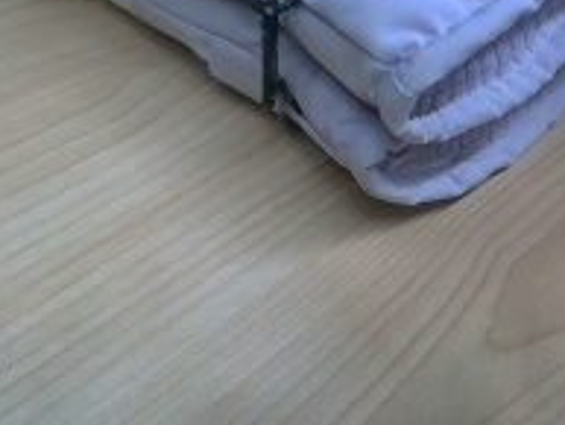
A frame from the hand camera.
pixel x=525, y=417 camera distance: 5.0 inches
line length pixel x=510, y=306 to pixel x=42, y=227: 4.4 inches
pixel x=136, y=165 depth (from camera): 6.8 inches
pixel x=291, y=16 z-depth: 5.8 inches
